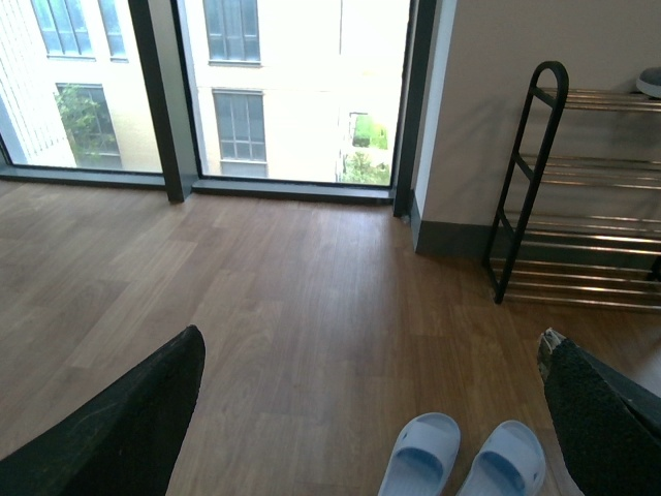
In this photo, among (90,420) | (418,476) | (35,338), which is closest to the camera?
(90,420)

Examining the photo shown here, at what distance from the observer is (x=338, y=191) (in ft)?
4.897

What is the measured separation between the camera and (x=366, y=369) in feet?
2.497

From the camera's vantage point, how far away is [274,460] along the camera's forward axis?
0.615 metres

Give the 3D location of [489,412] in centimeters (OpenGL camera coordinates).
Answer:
(26.6, -26.7, -68.7)

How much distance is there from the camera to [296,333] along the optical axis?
83.9cm

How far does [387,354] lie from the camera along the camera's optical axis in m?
0.793

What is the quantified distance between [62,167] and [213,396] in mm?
1436

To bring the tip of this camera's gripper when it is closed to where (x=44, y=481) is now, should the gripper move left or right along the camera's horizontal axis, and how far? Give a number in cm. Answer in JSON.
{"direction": "left", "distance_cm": 4.8}

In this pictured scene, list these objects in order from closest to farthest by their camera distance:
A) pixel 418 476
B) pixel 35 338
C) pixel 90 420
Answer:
1. pixel 90 420
2. pixel 418 476
3. pixel 35 338

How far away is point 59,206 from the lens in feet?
4.359

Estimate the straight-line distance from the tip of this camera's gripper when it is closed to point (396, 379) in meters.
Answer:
0.683

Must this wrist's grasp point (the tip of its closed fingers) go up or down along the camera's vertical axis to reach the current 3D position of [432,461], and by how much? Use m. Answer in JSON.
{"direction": "down", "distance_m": 0.286}

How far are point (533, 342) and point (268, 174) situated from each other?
1.176 metres

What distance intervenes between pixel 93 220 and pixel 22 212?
0.831 feet

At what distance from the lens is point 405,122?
3.985 ft

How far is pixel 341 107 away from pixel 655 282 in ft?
3.551

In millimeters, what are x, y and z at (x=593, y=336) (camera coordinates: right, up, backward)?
(547, -172, -848)

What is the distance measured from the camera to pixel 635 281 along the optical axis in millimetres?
1014

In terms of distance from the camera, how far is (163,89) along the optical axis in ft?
4.160

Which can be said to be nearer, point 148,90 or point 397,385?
point 397,385

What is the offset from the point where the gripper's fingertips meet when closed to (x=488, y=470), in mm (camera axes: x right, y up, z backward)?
(220, -294, -492)

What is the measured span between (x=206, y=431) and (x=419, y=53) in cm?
104.0

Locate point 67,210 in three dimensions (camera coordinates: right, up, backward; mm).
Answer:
(-835, 138, -1300)

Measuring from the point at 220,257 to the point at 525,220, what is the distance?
2.392ft

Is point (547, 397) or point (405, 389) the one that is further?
point (405, 389)

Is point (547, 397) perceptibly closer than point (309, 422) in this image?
Yes
